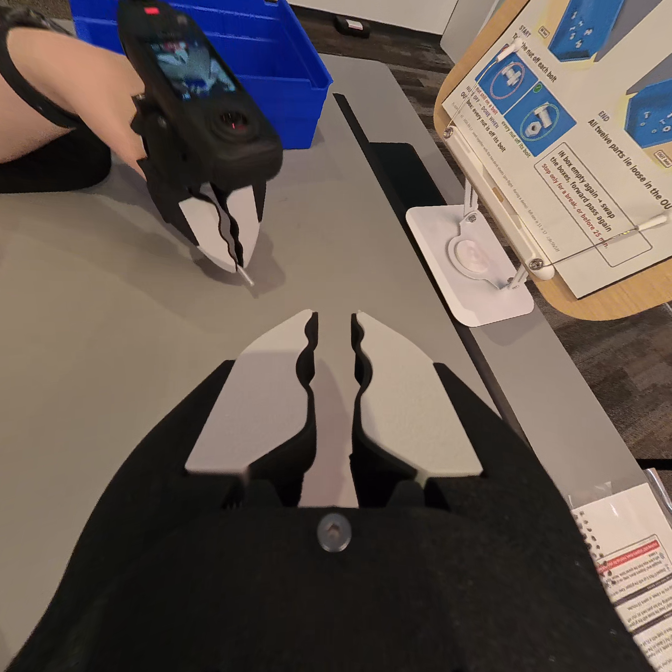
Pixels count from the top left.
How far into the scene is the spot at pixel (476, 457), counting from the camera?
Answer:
6.5 centimetres
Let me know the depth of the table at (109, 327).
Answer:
28.9 centimetres
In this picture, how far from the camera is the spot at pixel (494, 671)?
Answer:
3.6 centimetres
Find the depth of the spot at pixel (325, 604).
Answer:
4.1 centimetres
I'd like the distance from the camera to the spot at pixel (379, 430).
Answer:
7.1 centimetres
